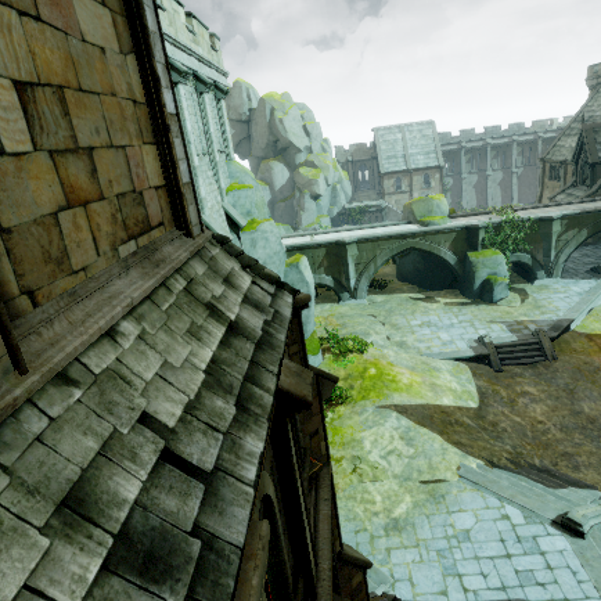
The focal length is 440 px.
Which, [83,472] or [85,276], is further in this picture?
[85,276]

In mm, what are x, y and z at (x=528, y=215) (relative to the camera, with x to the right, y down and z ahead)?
(16229, -6098, 30631)

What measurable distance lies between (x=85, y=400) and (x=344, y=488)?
1466 centimetres

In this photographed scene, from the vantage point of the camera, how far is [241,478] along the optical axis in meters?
3.52

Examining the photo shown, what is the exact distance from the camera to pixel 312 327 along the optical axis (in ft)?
77.0

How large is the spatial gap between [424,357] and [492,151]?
2026 inches

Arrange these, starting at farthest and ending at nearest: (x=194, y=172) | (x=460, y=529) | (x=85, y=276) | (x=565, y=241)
(x=565, y=241)
(x=194, y=172)
(x=460, y=529)
(x=85, y=276)

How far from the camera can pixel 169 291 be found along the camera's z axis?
484 centimetres

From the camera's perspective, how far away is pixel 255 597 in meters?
2.73

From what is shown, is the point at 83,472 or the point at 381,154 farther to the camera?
the point at 381,154

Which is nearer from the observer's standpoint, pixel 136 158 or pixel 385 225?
pixel 136 158

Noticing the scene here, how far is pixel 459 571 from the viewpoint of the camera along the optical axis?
12.5 m

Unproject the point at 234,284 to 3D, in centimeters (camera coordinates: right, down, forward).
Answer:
(-93, -24, 636)

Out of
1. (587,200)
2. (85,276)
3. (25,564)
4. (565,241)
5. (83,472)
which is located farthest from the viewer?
(587,200)

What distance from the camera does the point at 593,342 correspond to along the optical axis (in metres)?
24.5

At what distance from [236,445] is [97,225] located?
7.84ft

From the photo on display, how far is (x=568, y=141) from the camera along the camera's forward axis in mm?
45473

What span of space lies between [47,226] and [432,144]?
64.4 m

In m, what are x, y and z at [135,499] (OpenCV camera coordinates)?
(-1.01, 1.22, 2.81)

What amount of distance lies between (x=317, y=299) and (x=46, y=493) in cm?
3229

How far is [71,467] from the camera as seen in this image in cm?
266

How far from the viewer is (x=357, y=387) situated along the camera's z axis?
20.5m

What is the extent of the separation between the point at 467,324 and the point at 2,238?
2711cm
